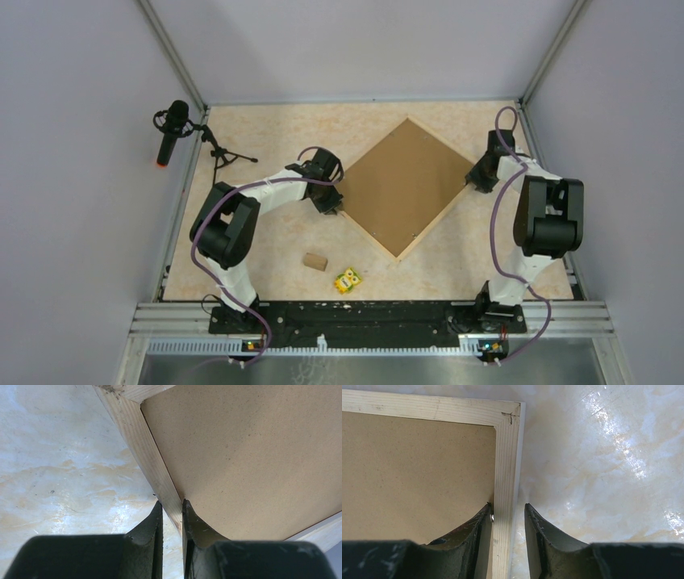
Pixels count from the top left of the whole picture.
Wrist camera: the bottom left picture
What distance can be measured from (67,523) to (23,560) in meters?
0.125

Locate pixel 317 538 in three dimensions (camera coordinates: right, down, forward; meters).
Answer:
(0.339, 0.132, 0.405)

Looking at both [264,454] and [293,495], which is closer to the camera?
[264,454]

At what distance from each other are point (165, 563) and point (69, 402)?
0.708ft

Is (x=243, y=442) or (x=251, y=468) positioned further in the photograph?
(x=251, y=468)

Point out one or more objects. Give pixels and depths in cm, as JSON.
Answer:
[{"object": "wood strip", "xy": [141, 441], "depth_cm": 11.6}]

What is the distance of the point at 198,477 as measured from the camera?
0.505ft

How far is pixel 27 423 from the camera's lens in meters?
0.091

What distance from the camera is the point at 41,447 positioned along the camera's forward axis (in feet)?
0.329

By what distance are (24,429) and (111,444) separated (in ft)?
0.147

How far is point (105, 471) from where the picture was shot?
123mm

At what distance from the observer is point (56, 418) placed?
0.308ft

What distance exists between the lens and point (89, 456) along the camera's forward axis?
0.113 meters

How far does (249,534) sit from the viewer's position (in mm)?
252

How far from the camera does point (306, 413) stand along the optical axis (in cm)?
14.7

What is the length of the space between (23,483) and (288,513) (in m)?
0.303

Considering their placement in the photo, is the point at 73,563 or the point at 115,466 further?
the point at 115,466

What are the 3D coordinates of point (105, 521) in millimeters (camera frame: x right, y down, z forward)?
(-60, 34, 152)
